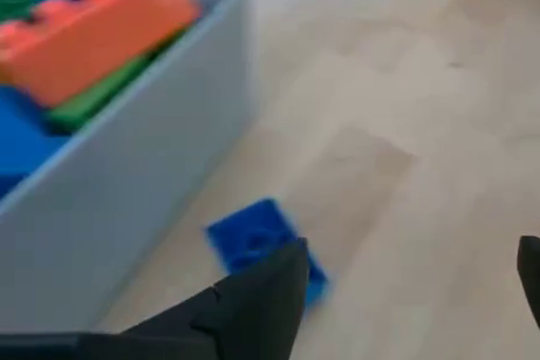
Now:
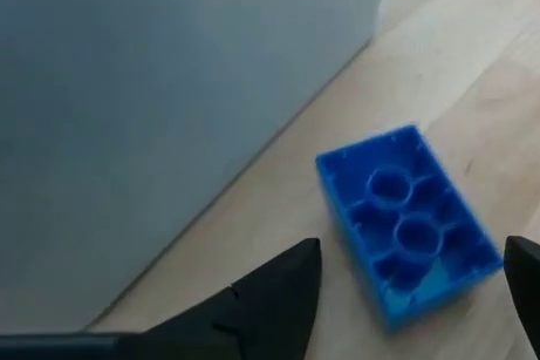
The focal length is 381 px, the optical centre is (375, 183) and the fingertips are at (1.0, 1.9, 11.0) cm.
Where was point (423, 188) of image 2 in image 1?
[281, 238]
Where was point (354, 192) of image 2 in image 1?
[233, 250]
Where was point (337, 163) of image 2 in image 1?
[221, 232]
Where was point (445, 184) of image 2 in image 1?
[294, 235]
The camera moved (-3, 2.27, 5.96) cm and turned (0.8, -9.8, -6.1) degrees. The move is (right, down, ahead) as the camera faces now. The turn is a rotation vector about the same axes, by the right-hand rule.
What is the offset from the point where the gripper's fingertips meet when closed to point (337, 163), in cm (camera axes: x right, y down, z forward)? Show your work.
In image 1: (221, 232)
Lens distortion: small
Without the rotation = (221, 232) rotated by (-0.8, 9.8, 6.1) degrees = (288, 222)
Shift in y = 222 − 163 = 59 px
Pixels from centre = 222 − 183 = 39 px
Depth = (focal length × move down − pixels from centre × move ahead) ÷ shift = (381 × 2.27 − 39 × 5.96) ÷ 59 = (864.87 − 232.44) ÷ 59 = 632.43 ÷ 59 = 10.7 cm
Right of the camera = (x − centre x) × depth ÷ focal length = (337 − 375) × 10.7 ÷ 381 = -1.1 cm
Down from the camera = (y − centre y) × depth ÷ focal length = (163 − 183) × 10.7 ÷ 381 = -0.6 cm
Offset = (right, down, depth) − fingertips = (-1.1, -0.6, 10.7) − (1.0, 1.9, 11.0) = (-2.1, -2.5, -0.3) cm
Would the fingertips close on that exact spot? no
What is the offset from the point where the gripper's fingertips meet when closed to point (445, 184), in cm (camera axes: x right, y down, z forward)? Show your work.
In image 1: (294, 235)
Lens distortion: small
Without the rotation = (294, 235) rotated by (-0.8, 9.8, 6.1) degrees = (355, 234)
Shift in x = 355 − 445 = -90 px
Pixels from centre = 355 − 375 = -20 px
Depth = (focal length × move right − pixels from centre × move ahead) ÷ shift = (381 × (-3) − (-20) × 5.96) ÷ (-90) = (-1143 − (-119.2)) ÷ (-90) = -1023.8 ÷ (-90) = 11.4 cm
Right of the camera = (x − centre x) × depth ÷ focal length = (445 − 375) × 11.4 ÷ 381 = 2.1 cm
Down from the camera = (y − centre y) × depth ÷ focal length = (184 − 183) × 11.4 ÷ 381 = 0.0 cm
Offset = (right, down, depth) − fingertips = (2.1, 0.0, 11.4) − (1.0, 1.9, 11.0) = (1.1, -1.9, 0.4) cm
Would the fingertips close on that exact spot? maybe
